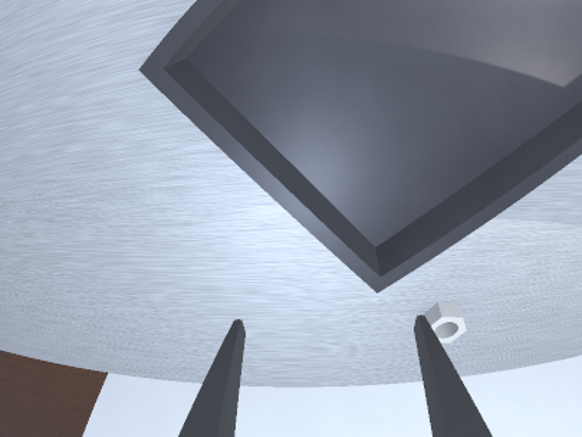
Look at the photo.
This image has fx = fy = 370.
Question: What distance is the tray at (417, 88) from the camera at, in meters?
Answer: 0.150

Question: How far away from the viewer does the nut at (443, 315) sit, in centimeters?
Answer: 21.0

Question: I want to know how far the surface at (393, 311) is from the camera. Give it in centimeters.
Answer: 22.8

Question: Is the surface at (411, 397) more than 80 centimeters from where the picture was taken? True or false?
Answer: False

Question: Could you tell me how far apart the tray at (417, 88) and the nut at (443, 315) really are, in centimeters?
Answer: 14.0

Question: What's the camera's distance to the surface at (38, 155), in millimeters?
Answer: 191

